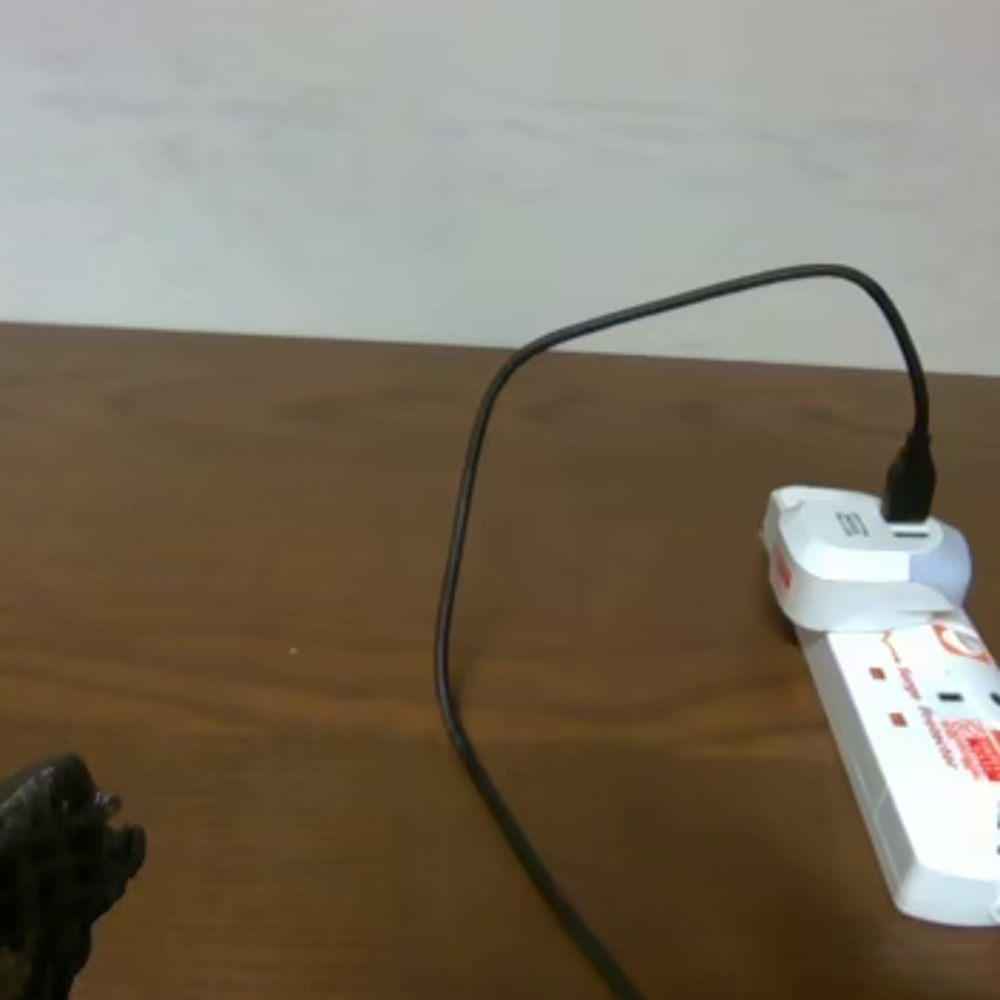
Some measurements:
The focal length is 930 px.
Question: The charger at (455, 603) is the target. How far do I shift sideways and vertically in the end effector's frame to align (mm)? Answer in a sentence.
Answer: Go 39 millimeters left and 125 millimeters down.

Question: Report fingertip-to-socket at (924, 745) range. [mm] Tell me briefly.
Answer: Around 235 millimeters, I'd say.

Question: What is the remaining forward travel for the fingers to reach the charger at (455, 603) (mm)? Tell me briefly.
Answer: Estimated 254 millimeters.

